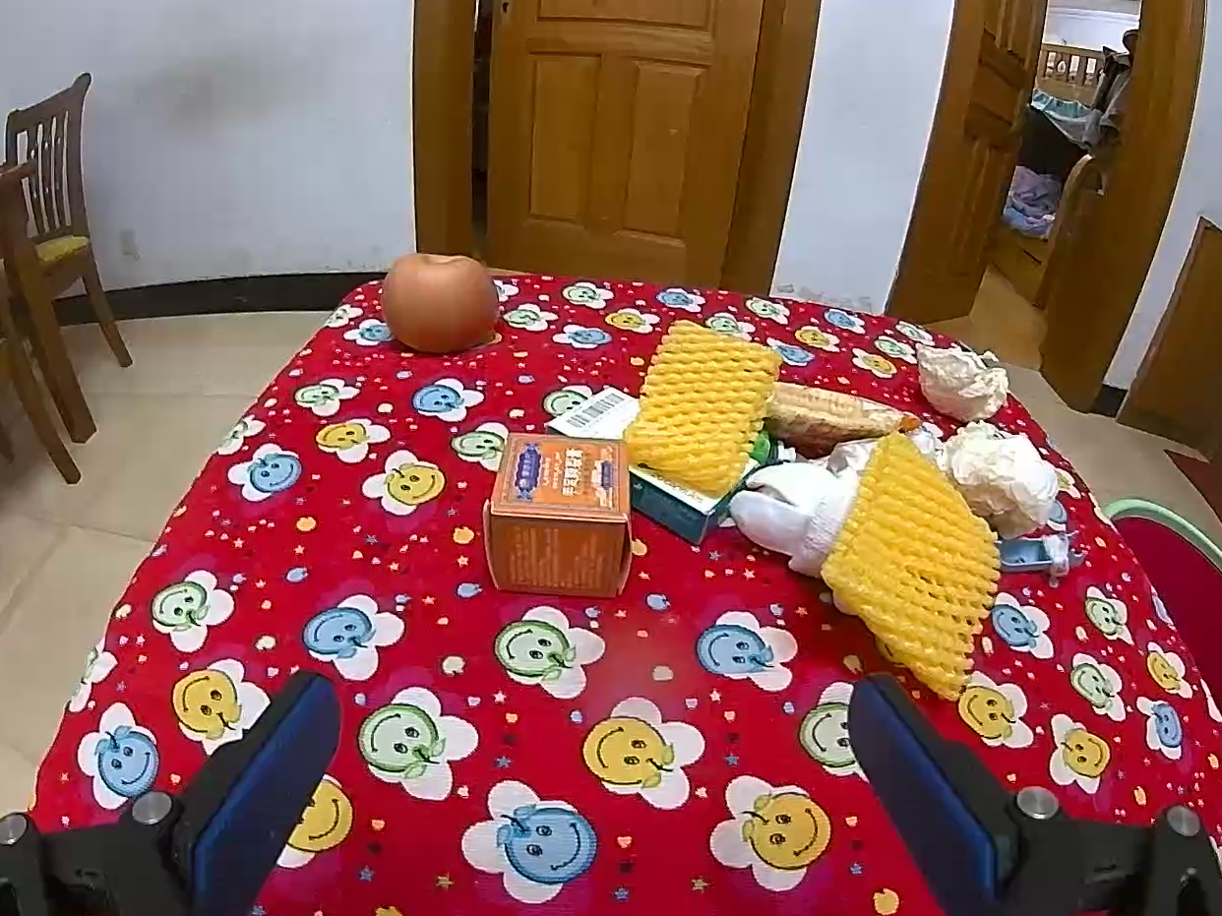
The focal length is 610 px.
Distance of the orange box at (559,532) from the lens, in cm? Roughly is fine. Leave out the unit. 21
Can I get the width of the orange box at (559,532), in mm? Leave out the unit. 49
